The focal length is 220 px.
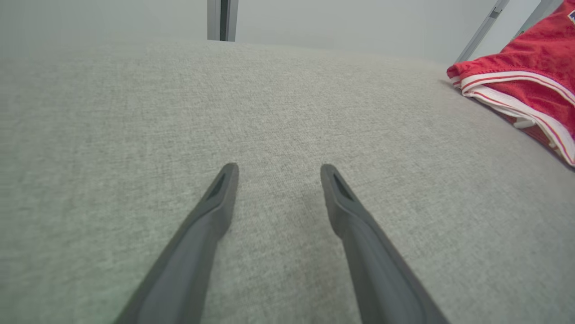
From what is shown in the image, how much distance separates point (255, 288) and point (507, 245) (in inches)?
5.69

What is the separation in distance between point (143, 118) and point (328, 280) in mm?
135

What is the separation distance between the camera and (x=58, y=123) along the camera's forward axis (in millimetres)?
118

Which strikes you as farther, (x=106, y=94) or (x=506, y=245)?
(x=106, y=94)

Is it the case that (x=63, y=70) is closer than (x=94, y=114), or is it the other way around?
(x=94, y=114)

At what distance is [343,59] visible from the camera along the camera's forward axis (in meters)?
0.28

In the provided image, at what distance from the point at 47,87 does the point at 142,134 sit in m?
0.09

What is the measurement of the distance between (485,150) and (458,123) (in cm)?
3.8

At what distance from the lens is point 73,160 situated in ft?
0.34

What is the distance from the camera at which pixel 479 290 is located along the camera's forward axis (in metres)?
0.10

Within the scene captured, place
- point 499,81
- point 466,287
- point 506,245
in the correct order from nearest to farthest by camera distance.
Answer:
point 466,287 → point 506,245 → point 499,81

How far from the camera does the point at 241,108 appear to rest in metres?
0.16

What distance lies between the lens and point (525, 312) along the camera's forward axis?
0.322 feet

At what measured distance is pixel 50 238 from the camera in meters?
0.08

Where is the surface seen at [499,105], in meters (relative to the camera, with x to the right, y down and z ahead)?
(0.260, -0.060, 0.262)

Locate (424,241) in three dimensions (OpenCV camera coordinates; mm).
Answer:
(69, 44, 110)

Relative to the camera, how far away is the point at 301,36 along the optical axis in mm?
620

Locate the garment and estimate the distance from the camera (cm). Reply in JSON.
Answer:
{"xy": [530, 71], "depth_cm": 25.3}
